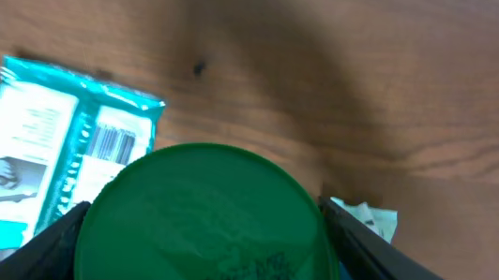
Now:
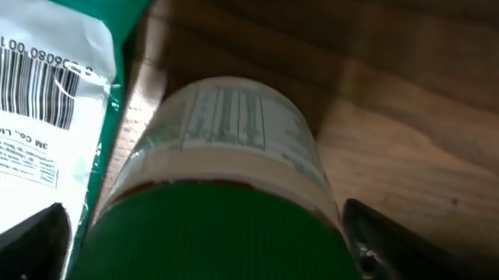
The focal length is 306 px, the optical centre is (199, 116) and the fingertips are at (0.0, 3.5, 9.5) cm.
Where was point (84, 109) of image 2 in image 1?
[135, 152]
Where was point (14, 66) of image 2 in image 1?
[110, 136]
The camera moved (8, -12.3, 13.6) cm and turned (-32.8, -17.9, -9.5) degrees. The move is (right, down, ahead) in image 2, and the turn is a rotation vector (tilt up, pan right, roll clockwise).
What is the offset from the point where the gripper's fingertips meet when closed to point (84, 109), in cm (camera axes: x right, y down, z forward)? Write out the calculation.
Match in image 1: (135, 152)
Lens distortion: small
Corrected for the turn = (135, 152) rotated by (32.8, 17.9, 9.5) degrees = (243, -38)
Disparity in x = 243 - 84 = 159 px
Pixels from centre = 243 - 199 = 44 px
Depth = (focal length × move right - pixels from centre × move ahead) / disparity = (306 × 8 - 44 × 13.6) / 159 = (2448 - 598.4) / 159 = 1849.6 / 159 = 11.6 cm
Right of the camera = (x - centre x) × depth / focal length = (84 - 199) × 11.6 / 306 = -4.4 cm
Down from the camera = (y - centre y) × depth / focal length = (109 - 116) × 11.6 / 306 = -0.3 cm
Offset = (right, down, depth) - fingertips = (-4.4, -0.3, 11.6) - (0.0, 3.5, 9.5) = (-4.4, -3.8, 2.1) cm
Between the fingers? no
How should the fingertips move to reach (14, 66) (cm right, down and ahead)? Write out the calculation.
Match in image 1: (110, 136)
Lens distortion: small
Corrected for the turn = (110, 136) rotated by (32.8, 17.9, 9.5) degrees = (218, -61)
Disparity in x = 218 - 14 = 204 px
Pixels from centre = 218 - 199 = 19 px
Depth = (focal length × move right - pixels from centre × move ahead) / disparity = (306 × 8 - 19 × 13.6) / 204 = (2448 - 258.4) / 204 = 2189.6 / 204 = 10.7 cm
Right of the camera = (x - centre x) × depth / focal length = (14 - 199) × 10.7 / 306 = -6.5 cm
Down from the camera = (y - centre y) × depth / focal length = (66 - 116) × 10.7 / 306 = -1.7 cm
Offset = (right, down, depth) - fingertips = (-6.5, -1.7, 10.7) - (0.0, 3.5, 9.5) = (-6.5, -5.2, 1.2) cm
Between the fingers? no
